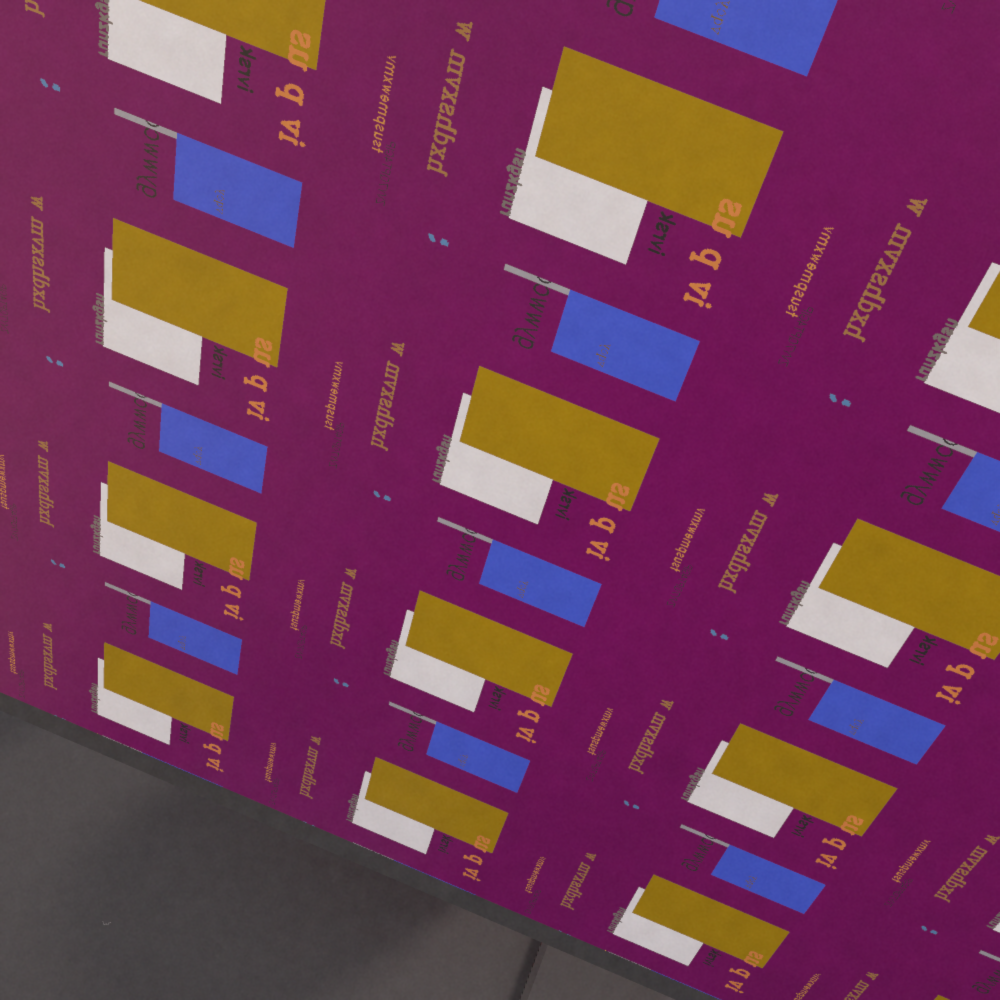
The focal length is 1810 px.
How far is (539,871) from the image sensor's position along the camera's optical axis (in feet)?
1.47

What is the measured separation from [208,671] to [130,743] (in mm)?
54

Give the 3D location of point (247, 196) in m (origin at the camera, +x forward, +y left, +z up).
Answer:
(0.311, 0.043, 0.052)

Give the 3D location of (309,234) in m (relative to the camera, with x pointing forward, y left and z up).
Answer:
(0.313, 0.033, 0.046)

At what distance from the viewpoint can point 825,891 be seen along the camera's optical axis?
1.339 feet

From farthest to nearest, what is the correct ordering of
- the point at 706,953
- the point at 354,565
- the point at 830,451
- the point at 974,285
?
the point at 706,953
the point at 354,565
the point at 830,451
the point at 974,285

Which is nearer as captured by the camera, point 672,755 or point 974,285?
point 974,285

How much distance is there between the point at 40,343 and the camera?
1.187ft

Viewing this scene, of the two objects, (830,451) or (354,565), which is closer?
(830,451)

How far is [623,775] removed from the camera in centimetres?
40.2

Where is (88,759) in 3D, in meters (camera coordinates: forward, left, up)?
(0.602, 0.137, -0.086)

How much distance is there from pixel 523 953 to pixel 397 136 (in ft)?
1.20

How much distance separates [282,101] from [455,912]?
36.2 centimetres

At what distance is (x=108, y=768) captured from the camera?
60.2 centimetres

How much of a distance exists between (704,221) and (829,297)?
0.02 metres

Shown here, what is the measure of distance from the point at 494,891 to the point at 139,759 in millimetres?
100

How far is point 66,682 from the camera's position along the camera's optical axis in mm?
461

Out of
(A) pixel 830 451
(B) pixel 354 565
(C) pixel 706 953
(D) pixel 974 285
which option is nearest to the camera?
(D) pixel 974 285

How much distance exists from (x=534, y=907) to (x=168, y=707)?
0.11 meters

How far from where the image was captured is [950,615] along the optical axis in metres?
0.33

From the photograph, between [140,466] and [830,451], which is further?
[140,466]

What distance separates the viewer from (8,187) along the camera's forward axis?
33.1cm

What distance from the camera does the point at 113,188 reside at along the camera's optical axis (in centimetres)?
32.1
